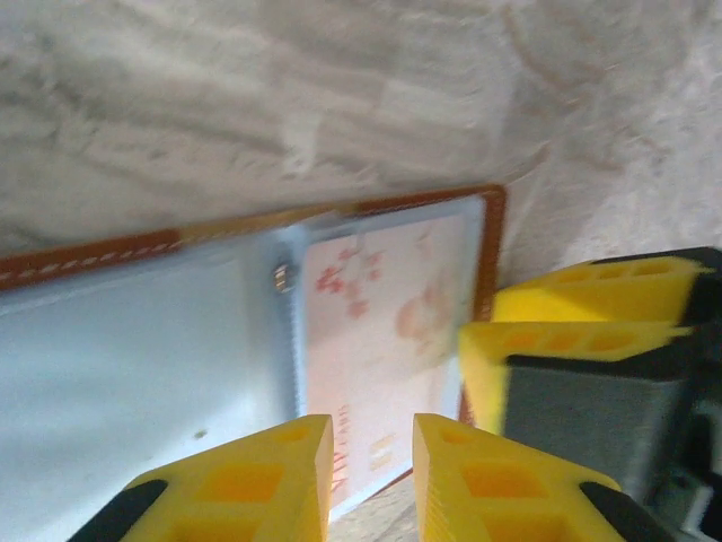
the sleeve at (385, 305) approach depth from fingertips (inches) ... 1.5
